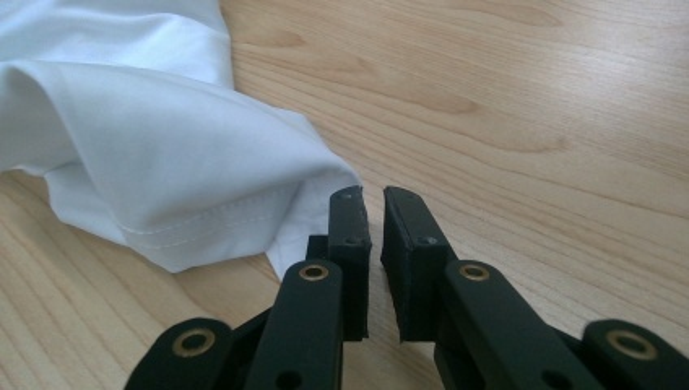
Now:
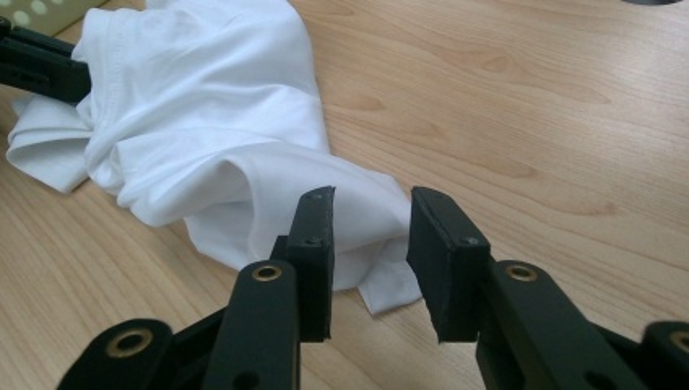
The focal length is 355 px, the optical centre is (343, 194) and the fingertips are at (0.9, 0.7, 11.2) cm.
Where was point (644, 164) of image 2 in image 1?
[599, 92]
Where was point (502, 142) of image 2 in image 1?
[440, 74]
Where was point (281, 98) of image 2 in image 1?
[173, 30]
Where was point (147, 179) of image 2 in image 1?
out of view
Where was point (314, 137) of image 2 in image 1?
[213, 73]
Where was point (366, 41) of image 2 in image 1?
out of view
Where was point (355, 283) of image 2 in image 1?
[261, 247]
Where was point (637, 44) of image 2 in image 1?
out of view
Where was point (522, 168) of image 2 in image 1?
[461, 102]
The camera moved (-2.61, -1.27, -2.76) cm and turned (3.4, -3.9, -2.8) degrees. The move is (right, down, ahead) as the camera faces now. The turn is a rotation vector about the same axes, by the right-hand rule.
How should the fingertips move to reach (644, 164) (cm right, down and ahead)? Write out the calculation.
Same point in image 1: (599, 92)
Lens distortion: small
With the camera's turn undone = (599, 92) rotated by (-3.4, 3.9, 2.8) degrees = (638, 123)
Shift in y = 123 - 164 = -41 px
Pixels from centre = 123 - 194 = -71 px
Depth = (focal length * move down - pixels from centre * move ahead) / shift = (355 * (-1.27) - (-71) * (-2.76)) / (-41) = (-450.85 - 195.96) / (-41) = -646.81 / (-41) = 15.8 cm
Right of the camera = (x - centre x) * depth / focal length = (644 - 343) * 15.8 / 355 = 13.4 cm
Down from the camera = (y - centre y) * depth / focal length = (164 - 194) * 15.8 / 355 = -1.3 cm
From the fingertips = (right, down, depth) - fingertips = (13.4, -1.3, 15.8) - (0.9, 0.7, 11.2) = (12.5, -2.0, 4.6) cm
Between the fingers? no
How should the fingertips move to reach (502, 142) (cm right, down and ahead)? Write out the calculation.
Same point in image 1: (440, 74)
Lens distortion: small
With the camera's turn undone = (440, 74) rotated by (-3.4, 3.9, 2.8) degrees = (470, 100)
Shift in y = 100 - 142 = -42 px
Pixels from centre = 100 - 194 = -94 px
Depth = (focal length * move down - pixels from centre * move ahead) / shift = (355 * (-1.27) - (-94) * (-2.76)) / (-42) = (-450.85 - 259.44) / (-42) = -710.29 / (-42) = 16.9 cm
Right of the camera = (x - centre x) * depth / focal length = (502 - 343) * 16.9 / 355 = 7.6 cm
Down from the camera = (y - centre y) * depth / focal length = (142 - 194) * 16.9 / 355 = -2.5 cm
From the fingertips = (right, down, depth) - fingertips = (7.6, -2.5, 16.9) - (0.9, 0.7, 11.2) = (6.7, -3.2, 5.7) cm
Between the fingers? no
